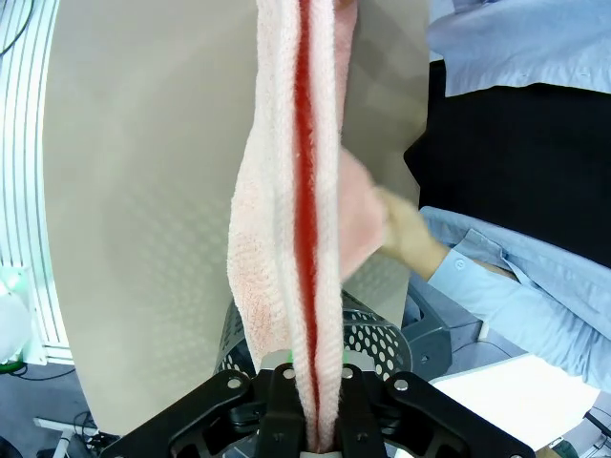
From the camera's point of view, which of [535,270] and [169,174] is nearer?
[535,270]

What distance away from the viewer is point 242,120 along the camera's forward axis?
0.453m

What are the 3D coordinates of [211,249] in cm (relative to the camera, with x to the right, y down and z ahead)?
(-13.9, 2.1, 48.7)

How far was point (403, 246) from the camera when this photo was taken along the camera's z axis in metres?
0.384

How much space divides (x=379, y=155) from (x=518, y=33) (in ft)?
0.905

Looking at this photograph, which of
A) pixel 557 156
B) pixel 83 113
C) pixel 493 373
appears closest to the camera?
pixel 557 156

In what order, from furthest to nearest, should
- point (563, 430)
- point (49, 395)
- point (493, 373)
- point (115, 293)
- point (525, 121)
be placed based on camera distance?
1. point (49, 395)
2. point (563, 430)
3. point (493, 373)
4. point (115, 293)
5. point (525, 121)

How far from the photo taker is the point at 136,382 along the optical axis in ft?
1.674

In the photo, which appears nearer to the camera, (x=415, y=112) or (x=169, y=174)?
(x=169, y=174)

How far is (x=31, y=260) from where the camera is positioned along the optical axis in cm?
54.5

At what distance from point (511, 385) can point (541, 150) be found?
0.723 m

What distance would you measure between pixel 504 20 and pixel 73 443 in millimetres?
2238

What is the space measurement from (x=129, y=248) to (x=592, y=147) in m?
0.598

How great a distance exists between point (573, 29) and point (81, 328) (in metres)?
0.801

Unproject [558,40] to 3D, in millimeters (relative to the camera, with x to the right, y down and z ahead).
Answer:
(289, -225, 275)

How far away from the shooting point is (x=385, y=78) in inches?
18.93

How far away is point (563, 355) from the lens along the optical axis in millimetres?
316

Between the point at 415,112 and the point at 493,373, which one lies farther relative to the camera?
the point at 493,373

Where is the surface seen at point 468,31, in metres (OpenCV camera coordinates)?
(0.219, -0.277, 0.378)

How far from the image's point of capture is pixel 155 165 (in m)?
0.440

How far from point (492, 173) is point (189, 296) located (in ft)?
1.507

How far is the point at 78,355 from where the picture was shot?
475mm

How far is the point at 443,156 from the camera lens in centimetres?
47.3
